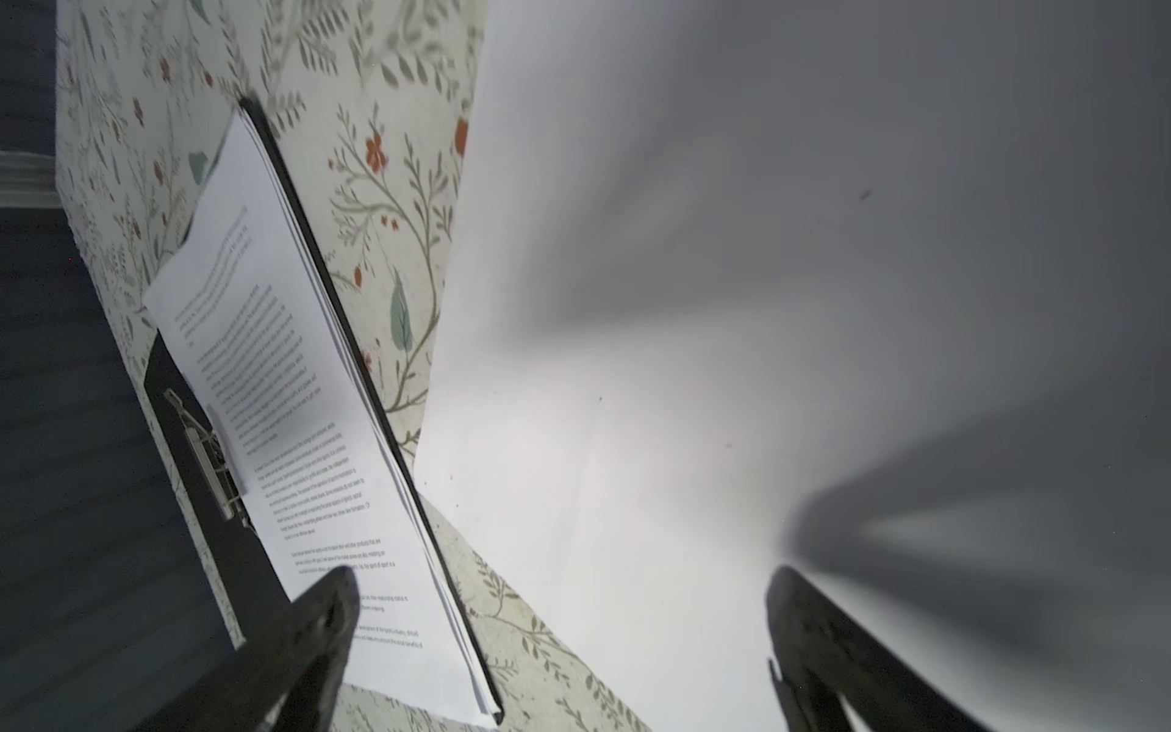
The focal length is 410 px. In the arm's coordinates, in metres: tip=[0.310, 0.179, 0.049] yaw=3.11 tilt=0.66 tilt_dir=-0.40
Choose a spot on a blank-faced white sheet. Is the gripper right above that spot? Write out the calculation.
Blank-faced white sheet: pixel (799, 215)
Where the gripper would land: (636, 505)
Error right in the image ≈ 0.036 m
Error up in the image ≈ 0.078 m
Image right, in the arm's axes = (cos(yaw), sin(yaw)) = (cos(3.11), sin(3.11)) = (-1.000, 0.032)
Image up, in the arm's axes = (-sin(yaw), cos(yaw)) = (-0.032, -1.000)
Move = error right × image right + error up × image up = 0.036 × (-1.000, 0.032) + 0.078 × (-0.032, -1.000) = (-0.038, -0.077) m
New position = tip + move = (0.310, 0.179) + (-0.038, -0.077) = (0.272, 0.102) m
Distance to move = √((-0.038)² + (-0.077)²) = 0.086 m
Lined up (within 0.02 m)? 0.086 ≥ 0.02, so no
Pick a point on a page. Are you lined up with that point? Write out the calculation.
Page: pixel (233, 301)
Where the gripper would land: (636, 505)
Error right in the image ≈ -0.267 m
Error up in the image ≈ 0.042 m
Image right, in the arm's axes = (cos(yaw), sin(yaw)) = (cos(3.11), sin(3.11)) = (-1.000, 0.032)
Image up, in the arm's axes = (-sin(yaw), cos(yaw)) = (-0.032, -1.000)
Move = error right × image right + error up × image up = -0.267 × (-1.000, 0.032) + 0.042 × (-0.032, -1.000) = (0.266, -0.051) m
New position = tip + move = (0.310, 0.179) + (0.266, -0.051) = (0.576, 0.128) m
Distance to move = √(0.266² + (-0.051)²) = 0.271 m
Lined up (within 0.02 m)? 0.271 ≥ 0.02, so no
